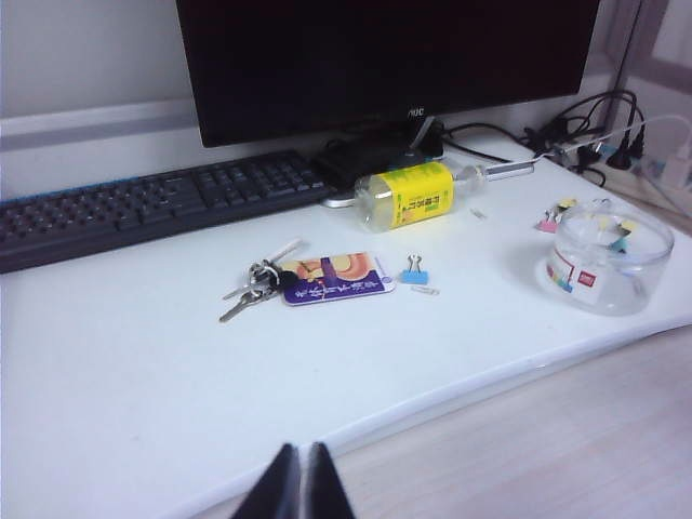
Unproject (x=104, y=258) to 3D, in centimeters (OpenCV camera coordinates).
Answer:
(-26.6, -0.2, 52.3)

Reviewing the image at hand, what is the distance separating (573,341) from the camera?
1.425ft

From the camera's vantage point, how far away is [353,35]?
56.5cm

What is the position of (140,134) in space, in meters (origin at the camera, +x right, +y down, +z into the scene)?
(-0.270, -0.159, 0.620)

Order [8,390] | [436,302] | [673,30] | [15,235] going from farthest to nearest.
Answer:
[673,30], [15,235], [436,302], [8,390]

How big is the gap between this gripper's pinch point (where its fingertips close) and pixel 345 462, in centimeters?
33.0

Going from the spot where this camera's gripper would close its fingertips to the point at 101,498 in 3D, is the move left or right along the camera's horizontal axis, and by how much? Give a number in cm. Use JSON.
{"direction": "left", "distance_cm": 15.2}

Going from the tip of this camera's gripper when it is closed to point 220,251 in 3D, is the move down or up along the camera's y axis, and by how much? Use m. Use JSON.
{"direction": "up", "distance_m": 0.048}

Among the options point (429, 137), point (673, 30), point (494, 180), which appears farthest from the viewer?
point (673, 30)

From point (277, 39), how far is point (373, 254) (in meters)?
0.257

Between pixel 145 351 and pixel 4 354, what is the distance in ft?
0.380

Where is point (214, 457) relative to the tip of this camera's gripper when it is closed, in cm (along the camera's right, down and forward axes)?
(-8.7, 9.7, 24.3)

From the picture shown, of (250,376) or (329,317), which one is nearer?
(250,376)

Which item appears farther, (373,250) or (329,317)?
(373,250)

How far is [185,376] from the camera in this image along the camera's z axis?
15.55 inches

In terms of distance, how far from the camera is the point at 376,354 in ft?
1.374

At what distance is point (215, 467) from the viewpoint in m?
0.332

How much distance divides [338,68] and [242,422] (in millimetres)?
414

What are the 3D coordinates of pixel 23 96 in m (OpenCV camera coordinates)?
(-0.382, -0.189, 0.566)

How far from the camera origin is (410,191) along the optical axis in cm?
55.6

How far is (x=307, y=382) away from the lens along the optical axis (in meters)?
0.392

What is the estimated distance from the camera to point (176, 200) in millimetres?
580

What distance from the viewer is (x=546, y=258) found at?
535 mm

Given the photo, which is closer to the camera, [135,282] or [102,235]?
[135,282]

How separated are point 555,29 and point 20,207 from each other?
0.701 m

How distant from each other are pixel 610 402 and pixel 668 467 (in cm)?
6.9

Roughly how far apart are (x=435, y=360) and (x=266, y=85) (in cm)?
36.1
